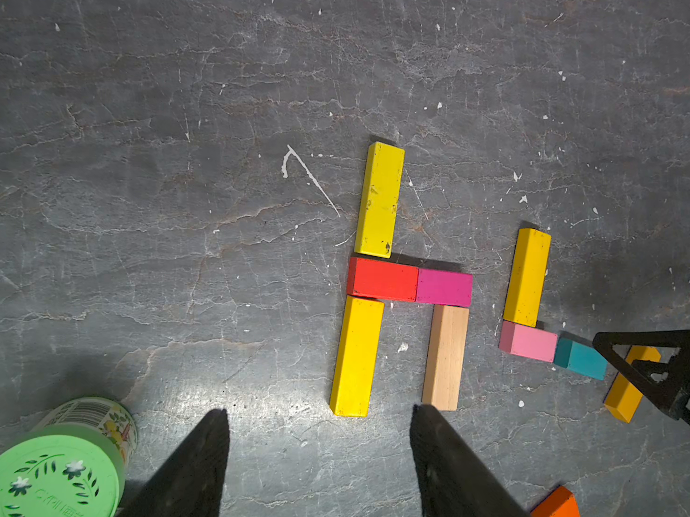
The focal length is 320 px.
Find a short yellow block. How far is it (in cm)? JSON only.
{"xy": [533, 244], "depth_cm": 31.7}
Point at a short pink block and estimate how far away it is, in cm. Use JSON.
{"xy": [527, 342], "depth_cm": 31.3}
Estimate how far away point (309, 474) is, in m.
0.26
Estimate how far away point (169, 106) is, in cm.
22.8
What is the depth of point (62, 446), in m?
0.17
